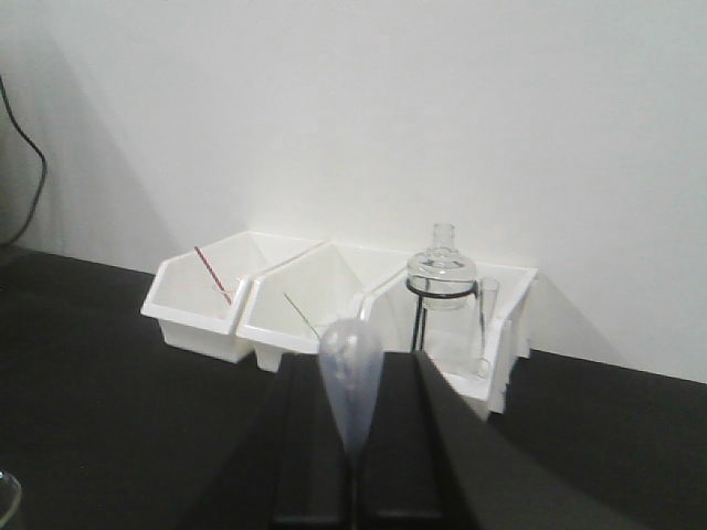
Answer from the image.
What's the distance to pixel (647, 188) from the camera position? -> Approx. 0.623 m.
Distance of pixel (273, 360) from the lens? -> Approx. 0.679 m.
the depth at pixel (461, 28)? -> Approx. 0.676 m.
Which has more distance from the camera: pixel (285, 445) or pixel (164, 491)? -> Pixel (164, 491).
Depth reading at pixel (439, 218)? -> Approx. 0.756 m.
